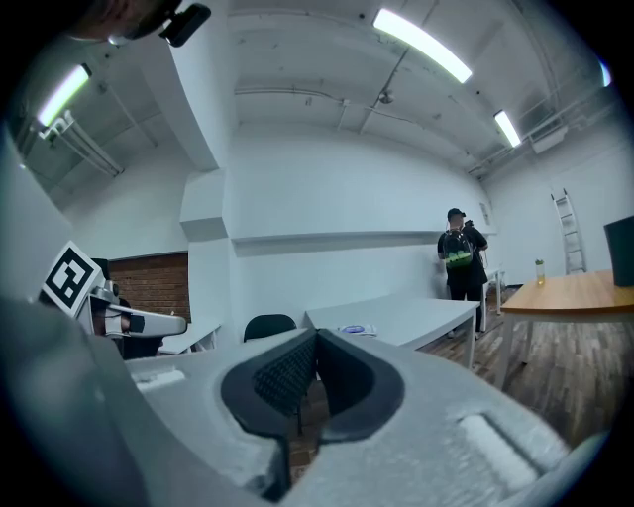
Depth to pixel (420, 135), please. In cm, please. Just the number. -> 176.6
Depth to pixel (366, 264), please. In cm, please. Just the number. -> 156.5
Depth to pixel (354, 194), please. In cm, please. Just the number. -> 153.1
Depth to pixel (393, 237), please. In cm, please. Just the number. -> 170.3
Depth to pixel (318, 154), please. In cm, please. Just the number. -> 154.0
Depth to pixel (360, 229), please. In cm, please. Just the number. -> 146.4
